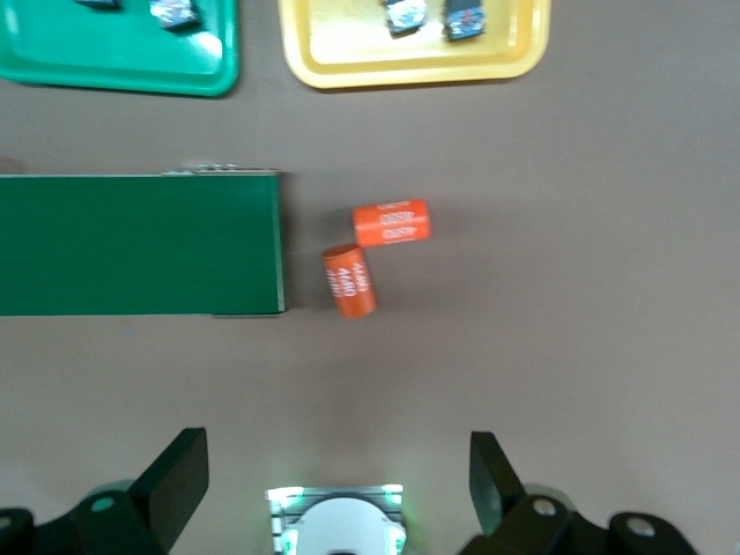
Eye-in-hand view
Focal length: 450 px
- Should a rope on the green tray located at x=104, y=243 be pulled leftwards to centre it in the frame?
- no
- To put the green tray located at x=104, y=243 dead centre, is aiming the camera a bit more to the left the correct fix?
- yes
